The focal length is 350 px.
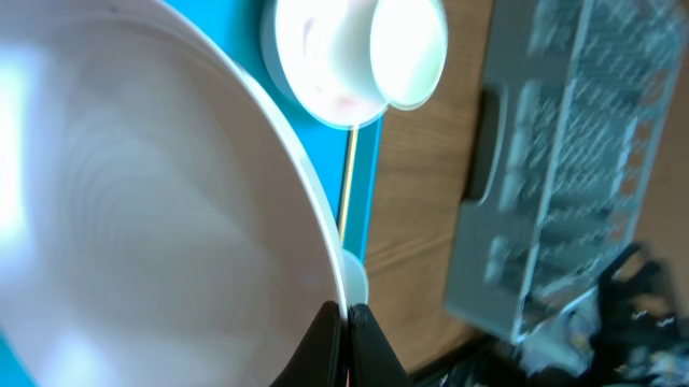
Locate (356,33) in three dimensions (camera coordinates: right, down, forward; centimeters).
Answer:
(0.7, -10.1, 21.9)

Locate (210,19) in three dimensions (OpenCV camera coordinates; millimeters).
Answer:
(-90, -116, 230)

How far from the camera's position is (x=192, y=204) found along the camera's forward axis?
129 millimetres

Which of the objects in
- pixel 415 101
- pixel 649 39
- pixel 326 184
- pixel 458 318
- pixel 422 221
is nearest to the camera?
pixel 415 101

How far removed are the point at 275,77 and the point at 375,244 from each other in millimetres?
210

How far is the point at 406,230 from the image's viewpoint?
1.362 feet

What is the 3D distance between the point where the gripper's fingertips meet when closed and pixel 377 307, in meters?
0.334

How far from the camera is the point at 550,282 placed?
54.7cm

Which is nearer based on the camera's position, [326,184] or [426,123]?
[326,184]

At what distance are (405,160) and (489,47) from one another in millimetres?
191

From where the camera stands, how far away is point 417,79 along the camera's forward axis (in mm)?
246

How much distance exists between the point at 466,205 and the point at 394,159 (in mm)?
154

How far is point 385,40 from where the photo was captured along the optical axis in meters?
0.216

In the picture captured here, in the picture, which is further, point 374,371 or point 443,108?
point 443,108

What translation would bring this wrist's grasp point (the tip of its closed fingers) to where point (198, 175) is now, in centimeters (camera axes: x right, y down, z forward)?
(-5.2, -4.1, 3.0)

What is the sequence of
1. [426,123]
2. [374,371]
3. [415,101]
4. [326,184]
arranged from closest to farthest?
[374,371] < [415,101] < [326,184] < [426,123]

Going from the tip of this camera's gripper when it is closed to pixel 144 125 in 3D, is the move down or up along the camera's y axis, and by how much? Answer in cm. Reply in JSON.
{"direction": "up", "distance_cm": 5.9}

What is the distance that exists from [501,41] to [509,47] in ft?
0.048

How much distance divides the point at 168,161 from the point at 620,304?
48.8 centimetres

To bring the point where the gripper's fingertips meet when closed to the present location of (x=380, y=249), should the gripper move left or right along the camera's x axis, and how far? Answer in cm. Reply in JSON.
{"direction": "right", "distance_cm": 4.0}

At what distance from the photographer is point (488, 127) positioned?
1.466 ft

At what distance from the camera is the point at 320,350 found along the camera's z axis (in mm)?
66

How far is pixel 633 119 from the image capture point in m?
0.649

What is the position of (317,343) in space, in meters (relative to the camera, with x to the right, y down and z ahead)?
(-0.006, 0.029, 0.069)

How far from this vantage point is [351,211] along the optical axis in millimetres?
342

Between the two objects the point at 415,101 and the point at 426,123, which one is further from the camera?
the point at 426,123

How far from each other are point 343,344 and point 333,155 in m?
0.252
